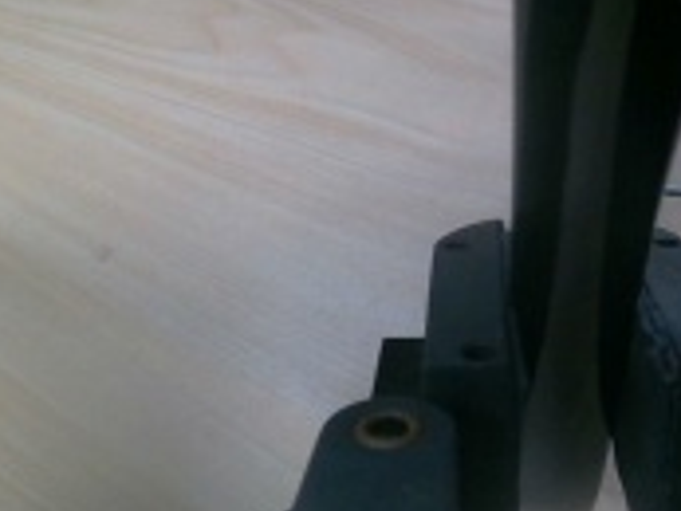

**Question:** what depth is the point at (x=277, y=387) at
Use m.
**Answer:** The camera is 0.217 m from the point at (x=277, y=387).

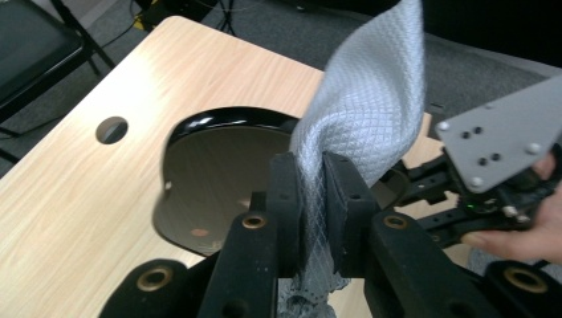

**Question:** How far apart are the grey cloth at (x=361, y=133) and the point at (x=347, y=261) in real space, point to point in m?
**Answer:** Close to 0.045 m.

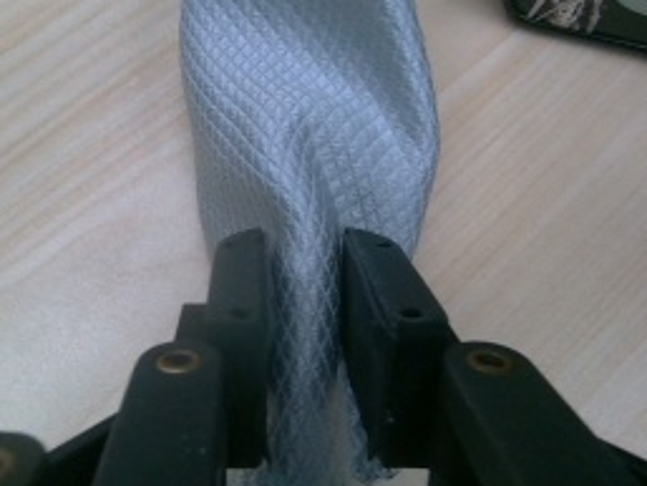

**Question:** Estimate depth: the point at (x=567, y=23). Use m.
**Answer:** That's 0.166 m.

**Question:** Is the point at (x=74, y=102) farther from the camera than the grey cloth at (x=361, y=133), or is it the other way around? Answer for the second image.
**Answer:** I'd go with the point at (x=74, y=102).

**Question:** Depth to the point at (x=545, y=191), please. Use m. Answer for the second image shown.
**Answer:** Looks like 0.180 m.

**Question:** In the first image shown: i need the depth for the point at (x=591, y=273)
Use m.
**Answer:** Close to 0.077 m.

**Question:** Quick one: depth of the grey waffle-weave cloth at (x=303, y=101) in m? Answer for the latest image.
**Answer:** 0.095 m from the camera.

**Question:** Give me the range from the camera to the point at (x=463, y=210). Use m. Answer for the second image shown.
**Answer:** I'd say 0.221 m.

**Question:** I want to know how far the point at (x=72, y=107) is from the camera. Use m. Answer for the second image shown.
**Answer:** It's roughly 1.255 m from the lens.

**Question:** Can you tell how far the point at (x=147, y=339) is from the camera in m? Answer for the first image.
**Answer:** 0.241 m or so.

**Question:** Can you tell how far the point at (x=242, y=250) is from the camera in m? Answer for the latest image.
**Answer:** 0.088 m from the camera.

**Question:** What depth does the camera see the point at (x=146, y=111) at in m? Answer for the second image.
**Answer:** Somewhere near 0.447 m.

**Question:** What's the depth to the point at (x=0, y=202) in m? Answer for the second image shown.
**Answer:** About 0.392 m.

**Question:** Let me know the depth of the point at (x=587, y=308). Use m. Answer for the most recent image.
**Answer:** The point at (x=587, y=308) sits about 0.153 m away.

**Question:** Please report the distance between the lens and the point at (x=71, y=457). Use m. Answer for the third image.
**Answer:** Roughly 0.060 m.

